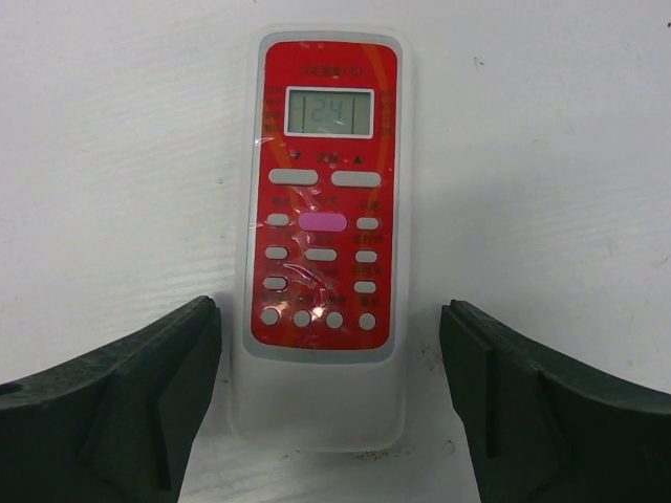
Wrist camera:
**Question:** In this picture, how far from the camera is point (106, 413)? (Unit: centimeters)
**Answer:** 7.6 centimeters

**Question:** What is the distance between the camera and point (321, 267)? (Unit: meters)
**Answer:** 0.136 meters

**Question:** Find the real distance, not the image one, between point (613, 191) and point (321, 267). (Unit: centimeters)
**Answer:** 10.5 centimeters

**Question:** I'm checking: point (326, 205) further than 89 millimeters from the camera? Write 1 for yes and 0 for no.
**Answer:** 1

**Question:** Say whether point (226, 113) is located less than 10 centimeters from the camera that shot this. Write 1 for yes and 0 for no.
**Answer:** 0

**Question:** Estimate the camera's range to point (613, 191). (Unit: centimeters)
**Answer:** 15.4 centimeters

